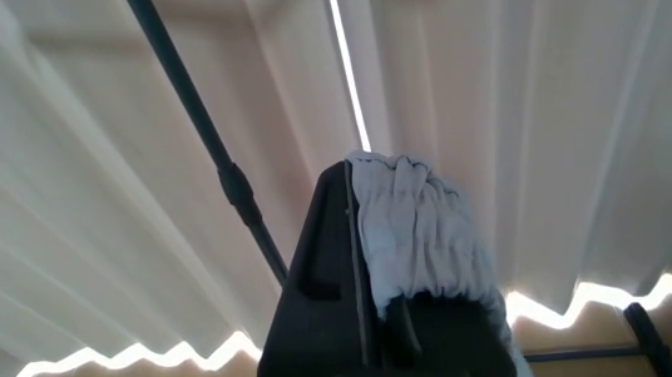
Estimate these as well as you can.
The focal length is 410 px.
Q1. At what distance from the camera does the point at [640, 184] appear? No need to be exact.
A1. 76cm.

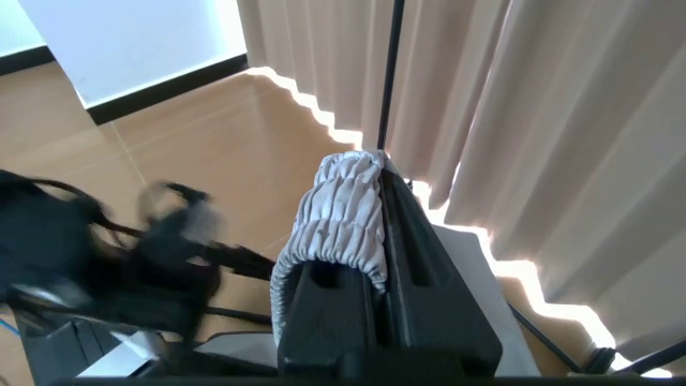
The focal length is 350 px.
Q2. At what distance from the camera does the point at [659, 160] appear? No need to be exact.
A2. 63cm.

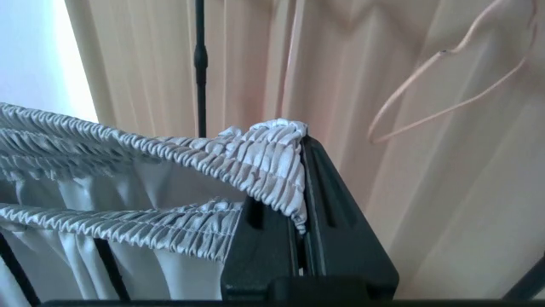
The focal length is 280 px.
Q3. At what distance from the camera does the point at [371, 190] appear? No need to be exact.
A3. 70cm.

